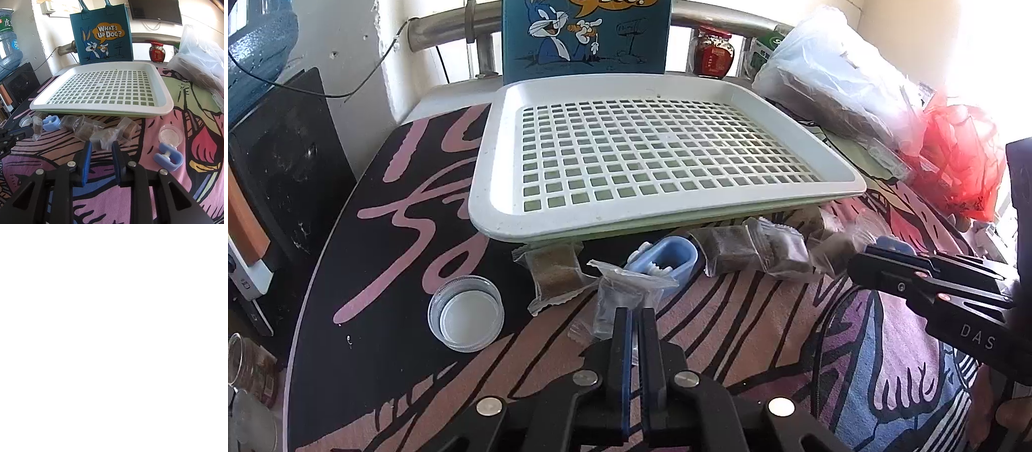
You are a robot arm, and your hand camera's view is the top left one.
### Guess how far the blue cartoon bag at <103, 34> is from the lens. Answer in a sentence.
The camera is separated from the blue cartoon bag at <103, 34> by 37.8 cm.

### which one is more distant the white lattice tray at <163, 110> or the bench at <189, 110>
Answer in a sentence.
Between the white lattice tray at <163, 110> and the bench at <189, 110>, the one lying at greater depth is the bench.

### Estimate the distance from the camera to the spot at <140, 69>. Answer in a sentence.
The spot at <140, 69> lies at roughly 32.8 cm from the camera.

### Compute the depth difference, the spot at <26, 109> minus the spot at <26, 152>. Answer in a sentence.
From the viewpoint, the spot at <26, 109> is farther than the spot at <26, 152> by approximately 11.4 cm.

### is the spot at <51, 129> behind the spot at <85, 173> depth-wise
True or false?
true

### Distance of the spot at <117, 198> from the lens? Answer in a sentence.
The camera is separated from the spot at <117, 198> by 9.3 cm.

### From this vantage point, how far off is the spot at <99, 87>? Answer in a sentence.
From where the picture was taken, the spot at <99, 87> is about 26.9 cm away.

